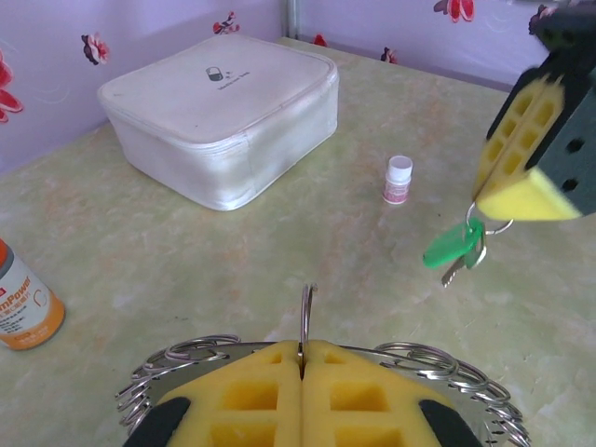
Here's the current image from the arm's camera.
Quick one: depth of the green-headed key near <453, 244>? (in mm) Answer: Depth: 201 mm.
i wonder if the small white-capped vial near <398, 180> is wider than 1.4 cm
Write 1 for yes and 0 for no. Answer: 1
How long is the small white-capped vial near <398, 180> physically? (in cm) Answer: Maybe 5.7 cm.
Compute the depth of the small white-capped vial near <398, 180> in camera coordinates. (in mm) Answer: Maybe 401 mm.
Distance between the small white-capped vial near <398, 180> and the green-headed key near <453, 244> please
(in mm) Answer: Close to 209 mm.
